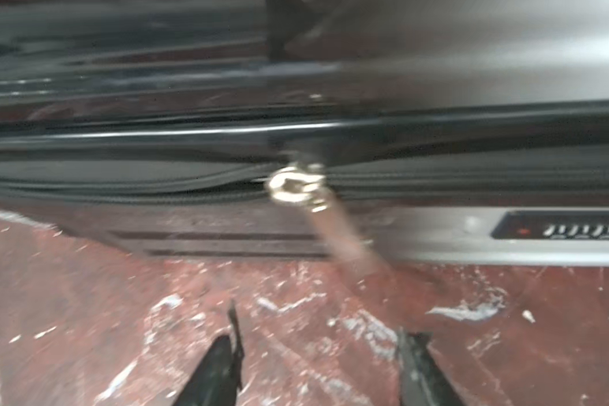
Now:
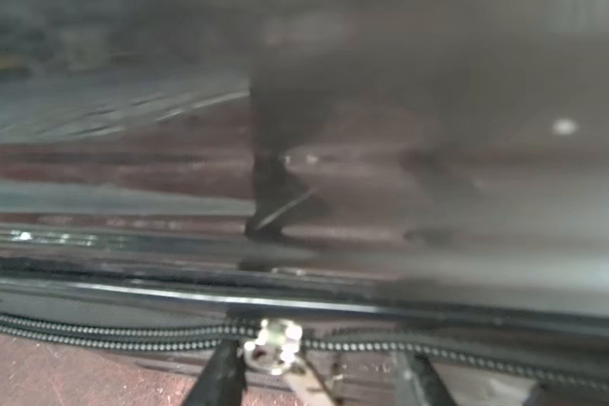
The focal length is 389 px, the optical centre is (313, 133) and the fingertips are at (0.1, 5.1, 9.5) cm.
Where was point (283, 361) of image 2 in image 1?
[308, 191]
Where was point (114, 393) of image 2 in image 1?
[121, 283]
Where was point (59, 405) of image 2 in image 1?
[69, 300]
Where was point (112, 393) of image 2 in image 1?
[120, 283]
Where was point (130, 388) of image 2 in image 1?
[136, 277]
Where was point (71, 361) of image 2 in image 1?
[74, 263]
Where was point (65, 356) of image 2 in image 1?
[67, 259]
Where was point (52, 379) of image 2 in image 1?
[58, 280]
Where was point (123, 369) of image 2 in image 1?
[128, 263]
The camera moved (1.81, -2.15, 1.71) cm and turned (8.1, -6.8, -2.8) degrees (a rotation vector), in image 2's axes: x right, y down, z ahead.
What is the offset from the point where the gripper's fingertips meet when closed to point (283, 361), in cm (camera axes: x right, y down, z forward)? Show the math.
In image 1: (308, 191)
Lens distortion: small, but non-square pixels can throw off triangulation
Depth ≈ 7.9 cm
Right of the camera ≈ -0.6 cm
Down from the camera ≈ 4.3 cm
From the fingertips = (right, down, depth) − fingertips = (-0.6, 4.3, 7.9) − (0.1, 5.1, 9.5) = (-0.7, -0.8, -1.6) cm
Is that point where the fingertips would close? maybe
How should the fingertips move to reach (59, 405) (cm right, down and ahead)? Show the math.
In image 1: (69, 300)
Lens distortion: small, but non-square pixels can throw off triangulation
Depth ≈ 21.6 cm
Right of the camera ≈ -14.1 cm
Down from the camera ≈ 14.1 cm
From the fingertips = (right, down, depth) − fingertips = (-14.1, 14.1, 21.6) − (0.1, 5.1, 9.5) = (-14.2, 9.0, 12.1) cm
Is that point where the fingertips would close? no
